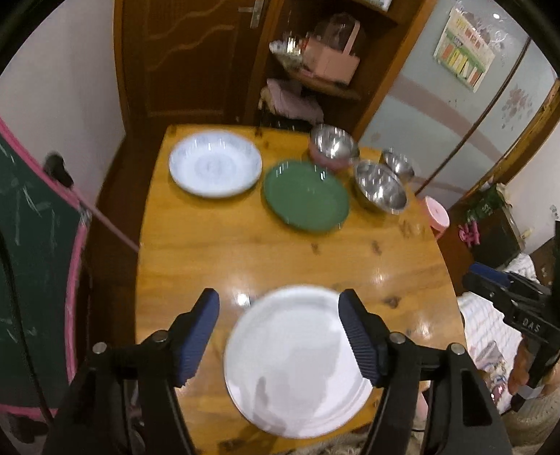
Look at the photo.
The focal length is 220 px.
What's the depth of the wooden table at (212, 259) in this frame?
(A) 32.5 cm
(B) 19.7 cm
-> (A) 32.5 cm
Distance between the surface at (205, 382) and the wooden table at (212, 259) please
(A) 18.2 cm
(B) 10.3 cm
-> (A) 18.2 cm
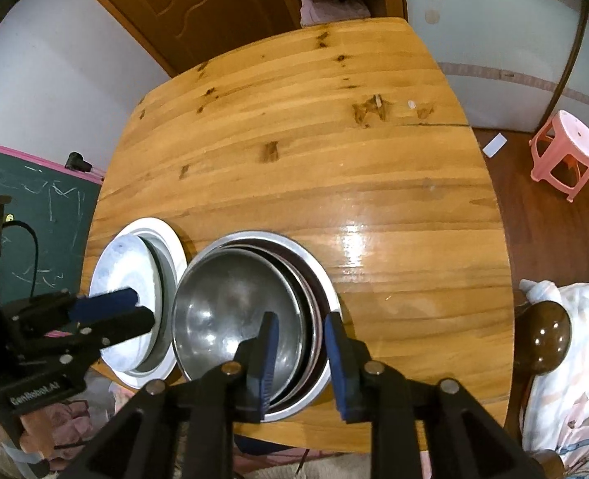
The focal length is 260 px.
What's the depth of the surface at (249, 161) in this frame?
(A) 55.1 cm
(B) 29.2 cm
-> (B) 29.2 cm
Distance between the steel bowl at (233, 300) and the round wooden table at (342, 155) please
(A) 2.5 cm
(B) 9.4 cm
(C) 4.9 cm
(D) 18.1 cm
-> (D) 18.1 cm
